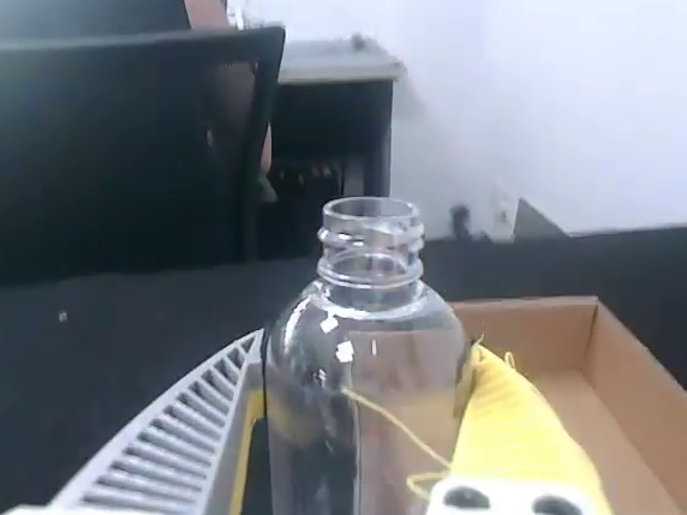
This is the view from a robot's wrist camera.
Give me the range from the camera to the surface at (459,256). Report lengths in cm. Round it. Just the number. 51
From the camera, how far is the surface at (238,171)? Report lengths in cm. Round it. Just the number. 74
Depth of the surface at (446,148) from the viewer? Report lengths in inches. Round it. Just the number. 62
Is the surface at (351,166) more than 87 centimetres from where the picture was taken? Yes.
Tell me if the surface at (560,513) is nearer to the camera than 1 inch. No.
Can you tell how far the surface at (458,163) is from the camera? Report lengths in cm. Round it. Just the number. 156
